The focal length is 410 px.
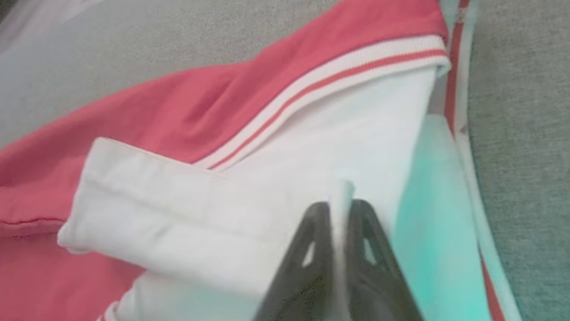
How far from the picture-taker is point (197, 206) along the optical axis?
0.452 feet

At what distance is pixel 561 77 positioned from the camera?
0.132m

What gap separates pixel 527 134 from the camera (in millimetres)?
128

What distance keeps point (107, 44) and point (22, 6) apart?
246.0 centimetres

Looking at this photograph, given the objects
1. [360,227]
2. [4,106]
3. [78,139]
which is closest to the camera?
[360,227]

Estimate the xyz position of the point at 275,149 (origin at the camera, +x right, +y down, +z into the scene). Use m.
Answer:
(-0.003, -0.004, 0.148)

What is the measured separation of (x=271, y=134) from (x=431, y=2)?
0.242 ft

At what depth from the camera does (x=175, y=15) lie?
0.310 m

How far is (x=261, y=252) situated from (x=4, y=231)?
0.175 meters

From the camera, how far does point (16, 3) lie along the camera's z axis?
2450 mm

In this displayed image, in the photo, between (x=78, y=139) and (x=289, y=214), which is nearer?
(x=289, y=214)

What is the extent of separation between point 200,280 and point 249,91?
0.274 feet

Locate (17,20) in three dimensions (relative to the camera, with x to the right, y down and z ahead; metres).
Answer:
(-1.332, -0.701, 2.209)

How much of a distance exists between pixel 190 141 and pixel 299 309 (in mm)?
125

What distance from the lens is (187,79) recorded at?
0.208 m

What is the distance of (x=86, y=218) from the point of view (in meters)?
0.154

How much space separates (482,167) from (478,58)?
0.162 ft

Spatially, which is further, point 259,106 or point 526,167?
point 259,106

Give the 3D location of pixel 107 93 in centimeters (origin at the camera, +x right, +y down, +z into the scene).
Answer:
(-11.6, -4.4, 28.6)

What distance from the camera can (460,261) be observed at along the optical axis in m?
0.113

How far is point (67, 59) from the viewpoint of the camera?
37.2 cm

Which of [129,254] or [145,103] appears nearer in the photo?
[129,254]

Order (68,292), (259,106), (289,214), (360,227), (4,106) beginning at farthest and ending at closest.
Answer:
(4,106) → (68,292) → (259,106) → (289,214) → (360,227)
